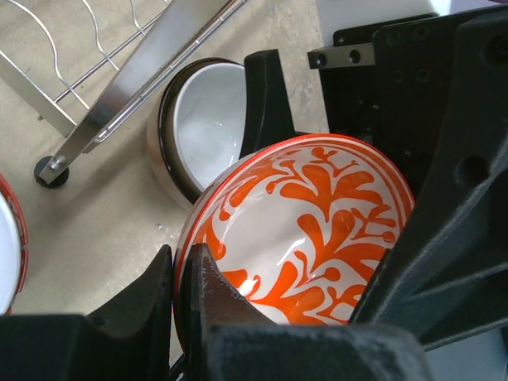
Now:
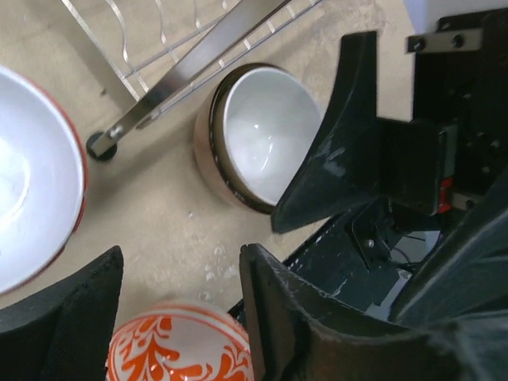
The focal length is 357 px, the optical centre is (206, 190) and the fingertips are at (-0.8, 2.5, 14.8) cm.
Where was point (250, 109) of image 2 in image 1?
[206, 108]
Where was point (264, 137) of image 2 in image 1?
[227, 135]
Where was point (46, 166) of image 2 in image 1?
out of view
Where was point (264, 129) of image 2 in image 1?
[226, 126]
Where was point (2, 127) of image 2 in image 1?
out of view
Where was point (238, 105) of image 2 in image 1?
[190, 107]
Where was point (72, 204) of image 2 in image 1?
[12, 254]
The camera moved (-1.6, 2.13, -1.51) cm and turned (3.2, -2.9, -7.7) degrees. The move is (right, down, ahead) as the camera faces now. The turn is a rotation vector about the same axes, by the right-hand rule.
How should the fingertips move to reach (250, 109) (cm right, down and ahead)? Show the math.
Match in image 1: (206, 108)
Lens distortion: small
Without the rotation = (206, 108) rotated by (-3.2, 2.9, 7.7) degrees = (234, 130)
Parallax in y = 130 - 109 = 21 px
Pixels from centre = 130 - 190 = -60 px
Depth = (focal length · move down - pixels from centre · move ahead) / parallax = (357 · 2.13 - (-60) · (-1.51)) / 21 = (760.41 - 90.6) / 21 = 669.81 / 21 = 31.9 cm
Right of the camera = (x - centre x) · depth / focal length = (250 - 206) · 31.9 / 357 = 3.9 cm
Down from the camera = (y - centre y) · depth / focal length = (109 - 190) · 31.9 / 357 = -7.2 cm
From the fingertips = (right, down, depth) - fingertips = (3.9, -7.2, 31.9) - (-0.8, 2.5, 14.8) = (4.7, -9.7, 17.1) cm
Is that point where the fingertips would close? no
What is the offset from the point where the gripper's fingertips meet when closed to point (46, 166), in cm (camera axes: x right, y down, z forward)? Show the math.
Match in image 1: out of view, so can't triangulate
Estimated depth ≈ 19.4 cm
Right of the camera = (x - centre x) · depth / focal length = (46 - 206) · 19.4 / 357 = -8.7 cm
Down from the camera = (y - centre y) · depth / focal length = (166 - 190) · 19.4 / 357 = -1.3 cm
From the fingertips = (right, down, depth) - fingertips = (-8.7, -1.3, 19.4) - (-0.8, 2.5, 14.8) = (-7.9, -3.8, 4.6) cm
Is that point where the fingertips would close? no
